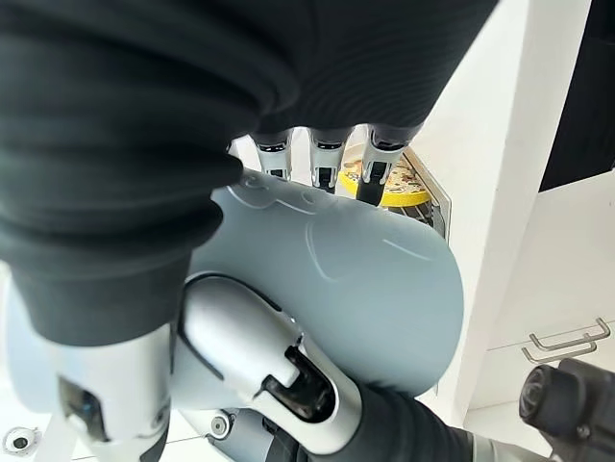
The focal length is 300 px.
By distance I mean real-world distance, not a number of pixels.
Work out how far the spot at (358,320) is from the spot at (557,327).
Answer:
75.0 cm.
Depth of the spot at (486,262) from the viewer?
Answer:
38.0 cm.
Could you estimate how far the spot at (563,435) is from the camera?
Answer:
11.4 cm.
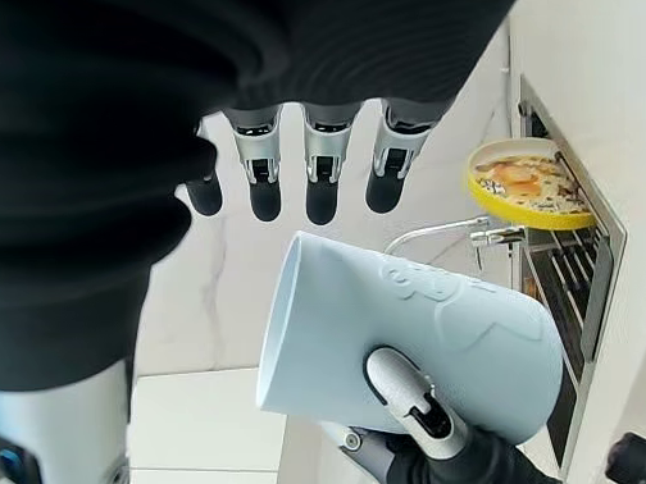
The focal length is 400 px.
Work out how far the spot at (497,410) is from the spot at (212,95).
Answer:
19.5 cm.
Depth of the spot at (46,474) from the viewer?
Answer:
6.9 cm.
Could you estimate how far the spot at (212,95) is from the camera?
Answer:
6.2 cm.
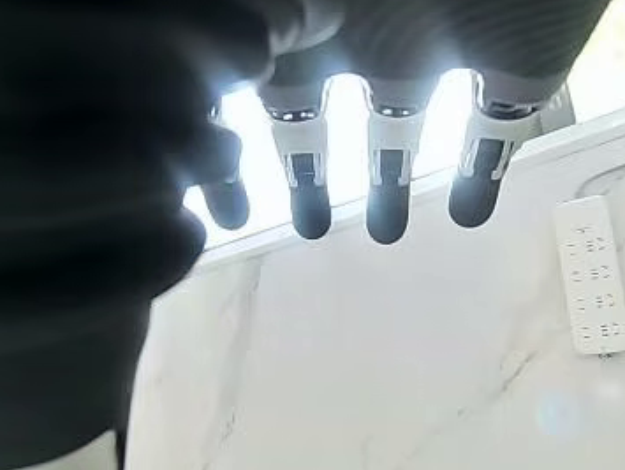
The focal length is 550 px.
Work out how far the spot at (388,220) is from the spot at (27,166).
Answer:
15.4 cm.
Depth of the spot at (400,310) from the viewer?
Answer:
88.9 cm.
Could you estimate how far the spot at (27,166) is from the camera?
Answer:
4.9 cm.
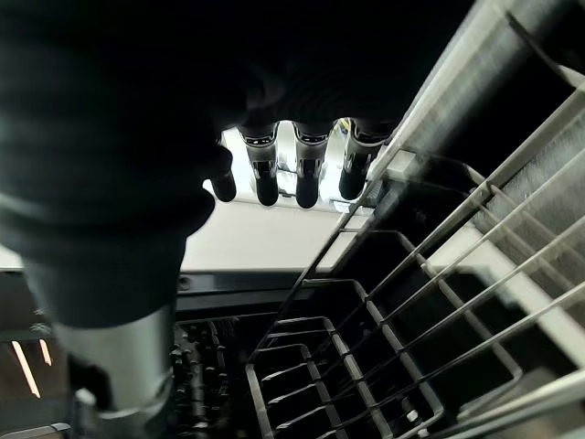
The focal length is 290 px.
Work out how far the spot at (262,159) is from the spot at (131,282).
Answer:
9.7 cm.
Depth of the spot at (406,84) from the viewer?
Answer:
6.2 cm.
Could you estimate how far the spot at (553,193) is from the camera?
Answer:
17.1 cm.
